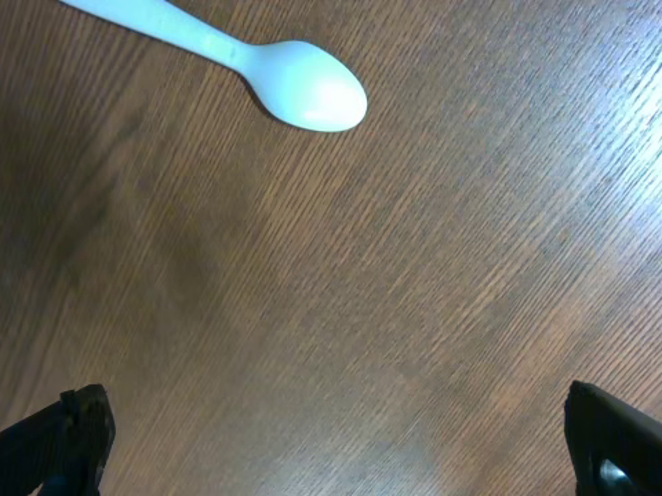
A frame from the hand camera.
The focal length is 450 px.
The distance between the camera and point (22, 386) comes out to 26.6cm.
From where the picture was taken, point (309, 364) is about 24.0cm away.
Between point (189, 440) and point (24, 208), the distance is 15.9cm.
The depth gap between point (475, 309) and the farther point (189, 440) is 4.3cm.
Of point (24, 208) and point (607, 408), the one farther from the camera is point (24, 208).
The estimated depth of point (560, 192) from the camera is 20.0cm.
